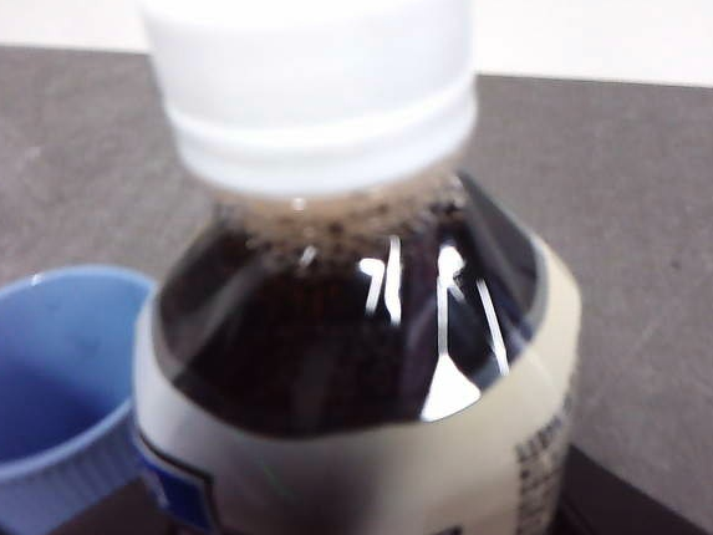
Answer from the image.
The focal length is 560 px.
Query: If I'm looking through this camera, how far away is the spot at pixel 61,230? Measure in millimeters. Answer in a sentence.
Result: Along the camera's viewing axis, the spot at pixel 61,230 is 404 millimeters out.
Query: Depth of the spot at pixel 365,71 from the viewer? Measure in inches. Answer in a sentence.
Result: The spot at pixel 365,71 appears at a camera distance of 3.3 inches.
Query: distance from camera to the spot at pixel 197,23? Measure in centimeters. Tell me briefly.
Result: The spot at pixel 197,23 sits 8.7 centimeters from the camera.
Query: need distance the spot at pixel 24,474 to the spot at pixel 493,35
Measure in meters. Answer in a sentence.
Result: The straight-line distance between the spot at pixel 24,474 and the spot at pixel 493,35 is 0.553 meters.
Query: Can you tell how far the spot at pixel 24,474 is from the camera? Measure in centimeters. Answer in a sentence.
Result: The spot at pixel 24,474 is at a depth of 15.0 centimeters.
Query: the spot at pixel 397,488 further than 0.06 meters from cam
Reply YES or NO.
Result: NO
